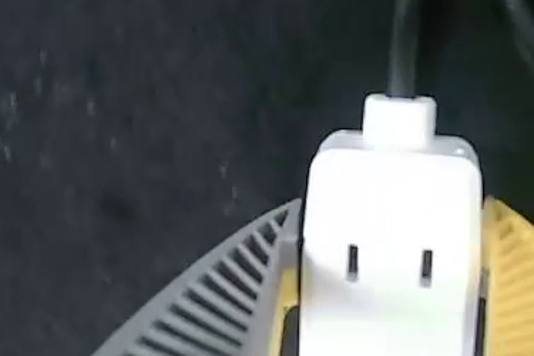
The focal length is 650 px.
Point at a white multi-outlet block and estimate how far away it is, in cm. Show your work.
Pixel: (392, 251)
Endpoints: (302, 257), (479, 268)
Size in the image = √((479 − 302)² + (268 − 257)²) = 177 px
Real size ≈ 2.8 cm
Distance from the camera = focal length × real size ÷ size in the image = 650 × 2.8 ÷ 177 = 10.3 cm
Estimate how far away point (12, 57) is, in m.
0.113
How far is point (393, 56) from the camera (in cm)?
9.9
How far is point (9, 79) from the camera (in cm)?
11.4
